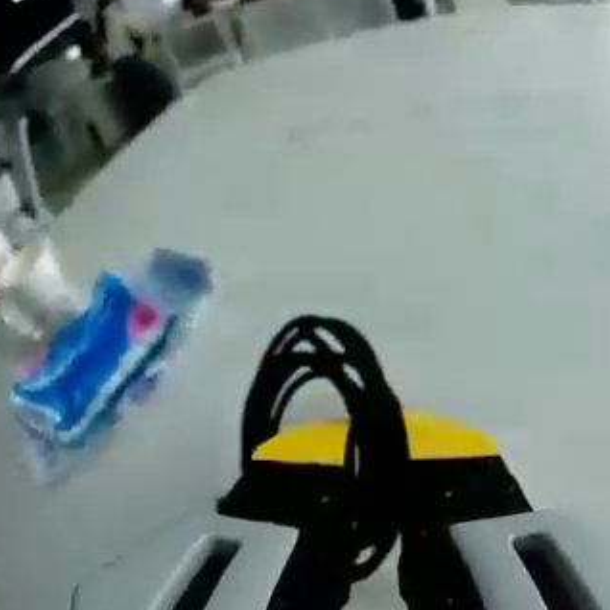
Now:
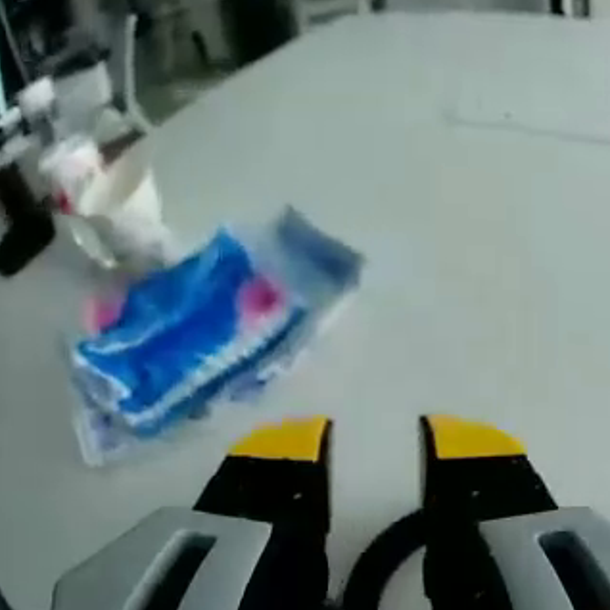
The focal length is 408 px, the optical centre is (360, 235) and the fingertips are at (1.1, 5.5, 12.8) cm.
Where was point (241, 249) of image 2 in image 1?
[120, 283]
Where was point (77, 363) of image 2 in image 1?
[16, 403]
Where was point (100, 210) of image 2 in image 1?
[15, 281]
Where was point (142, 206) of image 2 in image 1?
[47, 268]
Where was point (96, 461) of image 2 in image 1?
[45, 479]
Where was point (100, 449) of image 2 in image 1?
[47, 469]
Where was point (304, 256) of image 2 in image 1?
[172, 278]
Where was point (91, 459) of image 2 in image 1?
[41, 479]
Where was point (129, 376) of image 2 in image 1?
[60, 405]
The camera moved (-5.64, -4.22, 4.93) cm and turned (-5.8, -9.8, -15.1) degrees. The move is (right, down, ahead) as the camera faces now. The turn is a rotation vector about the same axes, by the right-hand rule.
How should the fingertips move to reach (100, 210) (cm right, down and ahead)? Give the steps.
Match in image 1: (15, 281)
Lens distortion: too large to triangulate
Depth by eye ~ 26.5 cm
Right of the camera ~ -19.8 cm
Down from the camera ~ -1.9 cm
From the fingertips = (right, down, depth) - fingertips = (-19.8, -1.9, 26.5) - (1.1, 5.5, 12.8) = (-20.9, -7.4, 13.7) cm
If I closed now, would that point be between the fingertips? no
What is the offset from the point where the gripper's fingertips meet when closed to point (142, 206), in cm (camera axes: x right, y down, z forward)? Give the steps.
Match in image 1: (47, 268)
Lens distortion: too large to triangulate
Depth by eye ~ 25.3 cm
Right of the camera ~ -15.1 cm
Down from the camera ~ -2.0 cm
From the fingertips = (right, down, depth) - fingertips = (-15.1, -2.0, 25.3) - (1.1, 5.5, 12.8) = (-16.2, -7.5, 12.5) cm
If I closed now, would that point be between the fingertips? no
